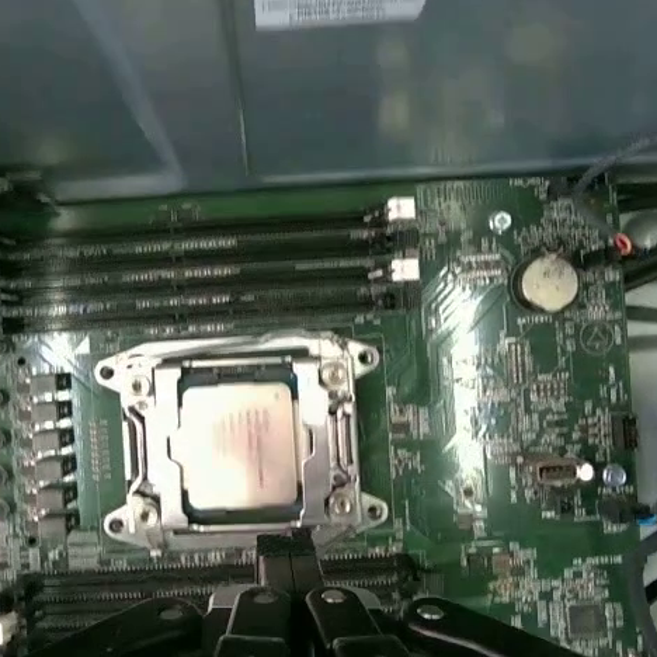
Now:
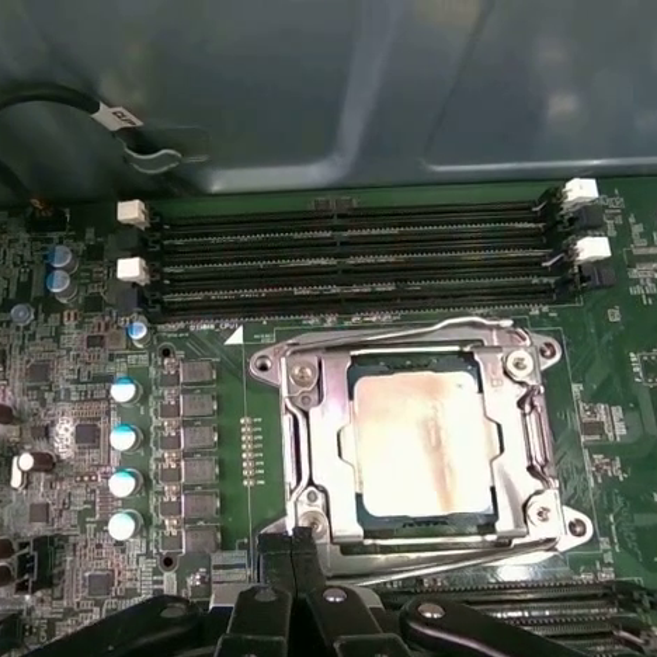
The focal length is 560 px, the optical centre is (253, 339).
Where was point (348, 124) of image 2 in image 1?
[162, 156]
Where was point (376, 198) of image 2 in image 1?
[216, 207]
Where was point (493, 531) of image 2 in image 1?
[298, 518]
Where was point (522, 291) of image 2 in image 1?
[346, 303]
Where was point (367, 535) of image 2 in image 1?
[191, 522]
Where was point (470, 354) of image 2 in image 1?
[291, 366]
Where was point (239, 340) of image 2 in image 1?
[86, 350]
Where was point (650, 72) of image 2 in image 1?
[440, 119]
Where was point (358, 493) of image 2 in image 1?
[185, 488]
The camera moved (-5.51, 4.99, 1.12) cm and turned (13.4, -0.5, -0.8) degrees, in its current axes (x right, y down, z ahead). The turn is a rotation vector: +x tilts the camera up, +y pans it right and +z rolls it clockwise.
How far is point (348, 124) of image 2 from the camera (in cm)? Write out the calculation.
In image 1: (162, 156)
Lens distortion: small
Without the rotation = (162, 156) rotated by (-13.4, 0.5, 0.8) degrees = (173, 292)
Shift in x = 173 - 348 = -175 px
Pixels from centre = 173 - 253 = -80 px
Depth = (focal length * move right - pixels from centre * move ahead) / shift = (560 * (-5.51) - (-80) * 1.12) / (-175) = (-3085.6 - (-89.6)) / (-175) = -2996 / (-175) = 17.1 cm
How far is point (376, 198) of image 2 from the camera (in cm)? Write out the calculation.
In image 1: (216, 207)
Lens distortion: small
Without the rotation = (216, 207) rotated by (-13.4, 0.5, 0.8) degrees = (223, 340)
Shift in x = 223 - 376 = -153 px
Pixels from centre = 223 - 253 = -30 px
Depth = (focal length * move right - pixels from centre * move ahead) / shift = (560 * (-5.51) - (-30) * 1.12) / (-153) = (-3085.6 - (-33.6)) / (-153) = -3052 / (-153) = 19.9 cm
